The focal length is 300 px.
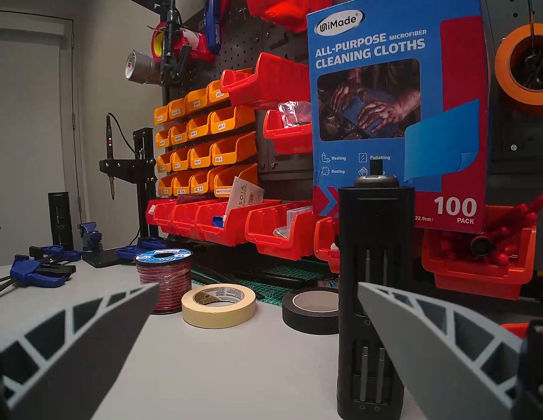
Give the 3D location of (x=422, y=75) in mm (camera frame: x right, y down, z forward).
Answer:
(141, -125, 264)

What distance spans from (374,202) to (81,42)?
8.665ft

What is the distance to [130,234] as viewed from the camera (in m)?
1.550

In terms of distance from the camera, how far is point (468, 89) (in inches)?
9.58

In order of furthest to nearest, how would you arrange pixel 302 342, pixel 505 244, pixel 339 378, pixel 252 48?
1. pixel 252 48
2. pixel 302 342
3. pixel 505 244
4. pixel 339 378

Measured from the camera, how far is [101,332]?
7.2 cm

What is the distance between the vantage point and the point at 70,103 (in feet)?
6.831

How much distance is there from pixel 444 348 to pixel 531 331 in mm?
22

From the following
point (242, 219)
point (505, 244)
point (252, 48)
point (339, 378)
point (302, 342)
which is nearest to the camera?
point (339, 378)

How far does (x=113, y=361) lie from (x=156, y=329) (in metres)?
0.376

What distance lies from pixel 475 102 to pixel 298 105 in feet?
0.955

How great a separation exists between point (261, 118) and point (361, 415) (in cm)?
61.9

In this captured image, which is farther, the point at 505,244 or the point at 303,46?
the point at 303,46

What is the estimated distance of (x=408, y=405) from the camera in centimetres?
24.8

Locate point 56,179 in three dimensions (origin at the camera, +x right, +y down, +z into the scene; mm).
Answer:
(-1596, -226, 2037)

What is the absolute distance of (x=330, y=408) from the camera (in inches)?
10.01

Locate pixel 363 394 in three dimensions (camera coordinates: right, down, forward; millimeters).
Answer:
(75, 148, 227)

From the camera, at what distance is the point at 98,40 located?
67.42 inches

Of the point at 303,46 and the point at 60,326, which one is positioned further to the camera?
the point at 303,46

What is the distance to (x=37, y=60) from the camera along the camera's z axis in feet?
6.138

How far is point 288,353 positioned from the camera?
34.7 centimetres

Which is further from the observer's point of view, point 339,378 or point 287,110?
point 287,110

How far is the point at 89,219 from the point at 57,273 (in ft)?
5.943
